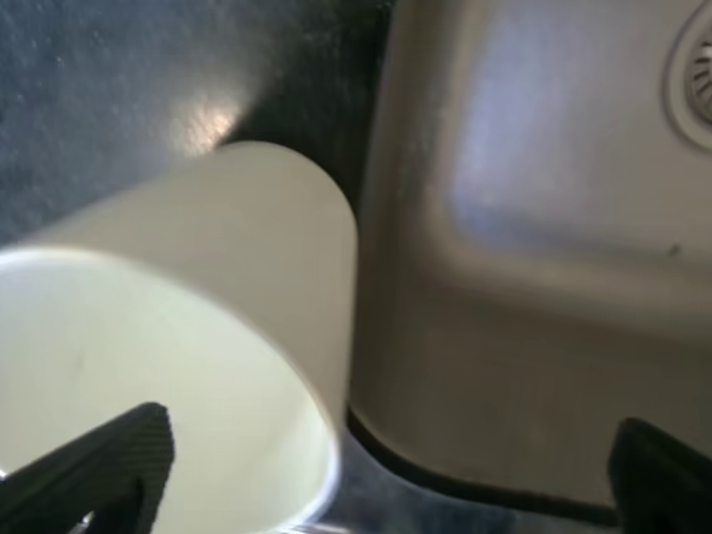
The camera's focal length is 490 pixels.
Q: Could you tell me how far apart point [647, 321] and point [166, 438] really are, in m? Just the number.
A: 0.175
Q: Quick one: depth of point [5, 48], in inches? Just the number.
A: 6.5
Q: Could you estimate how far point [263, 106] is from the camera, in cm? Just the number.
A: 16.1
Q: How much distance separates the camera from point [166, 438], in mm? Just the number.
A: 96
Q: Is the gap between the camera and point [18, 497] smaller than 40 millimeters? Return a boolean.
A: False
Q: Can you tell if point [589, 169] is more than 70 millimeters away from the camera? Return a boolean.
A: True
